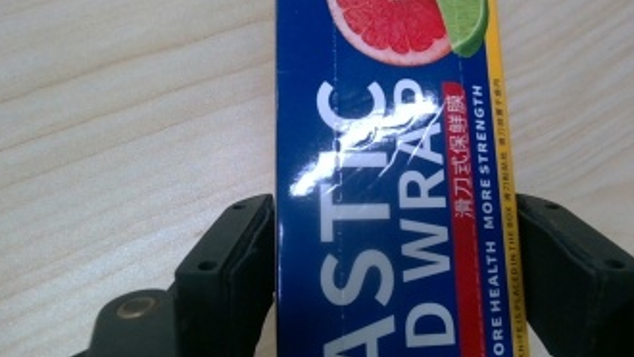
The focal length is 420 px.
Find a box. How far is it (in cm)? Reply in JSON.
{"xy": [404, 323], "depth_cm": 7.1}
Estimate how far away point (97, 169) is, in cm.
12.5
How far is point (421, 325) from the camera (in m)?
0.071
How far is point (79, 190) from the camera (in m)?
0.123
